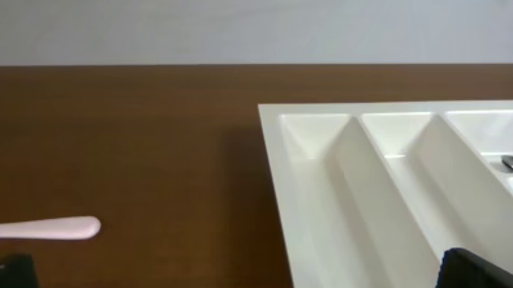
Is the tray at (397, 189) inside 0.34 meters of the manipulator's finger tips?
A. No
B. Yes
B
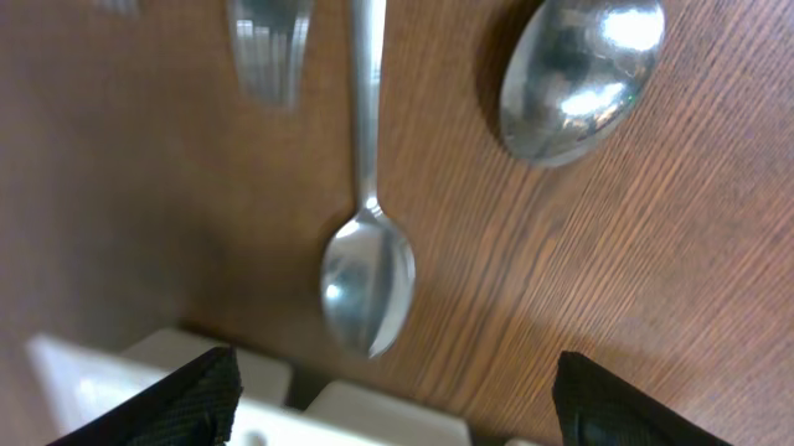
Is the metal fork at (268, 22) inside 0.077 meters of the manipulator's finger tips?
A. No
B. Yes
A
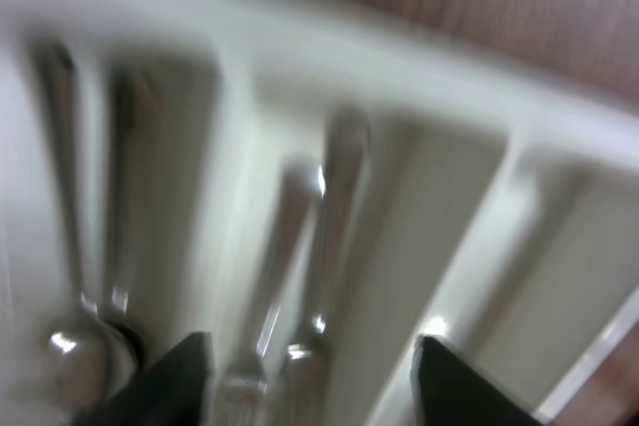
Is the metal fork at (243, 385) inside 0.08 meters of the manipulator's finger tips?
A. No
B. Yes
A
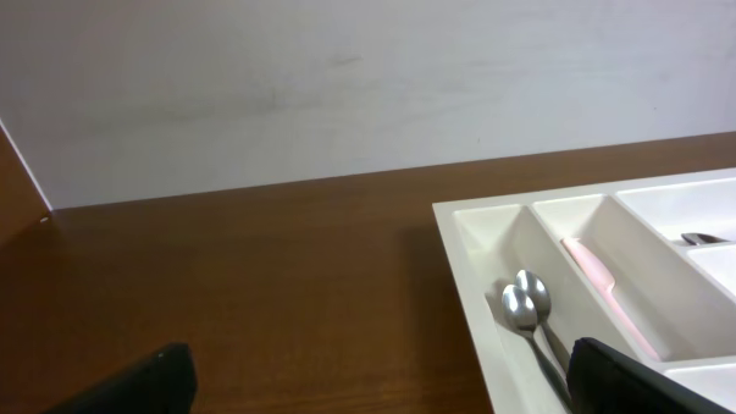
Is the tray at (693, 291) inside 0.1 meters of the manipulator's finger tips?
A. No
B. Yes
A
